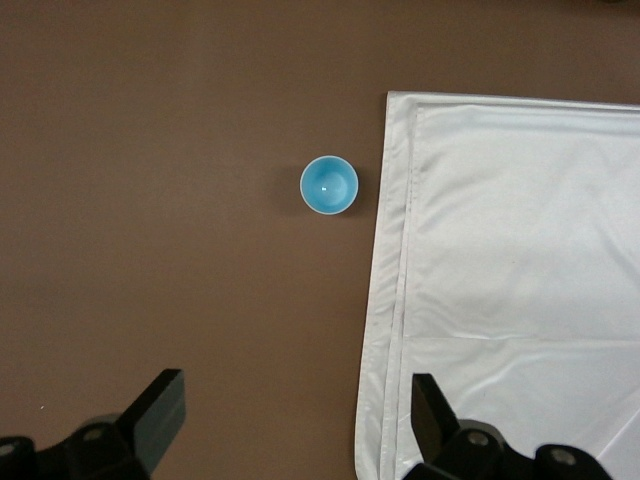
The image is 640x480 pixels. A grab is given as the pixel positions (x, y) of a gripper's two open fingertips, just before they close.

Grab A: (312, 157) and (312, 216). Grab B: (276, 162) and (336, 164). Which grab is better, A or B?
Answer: A

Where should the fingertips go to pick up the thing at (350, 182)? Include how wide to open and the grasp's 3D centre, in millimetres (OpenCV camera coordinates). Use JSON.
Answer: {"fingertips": [[299, 194], [360, 191]], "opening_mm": 90, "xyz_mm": [10, -76, 576]}

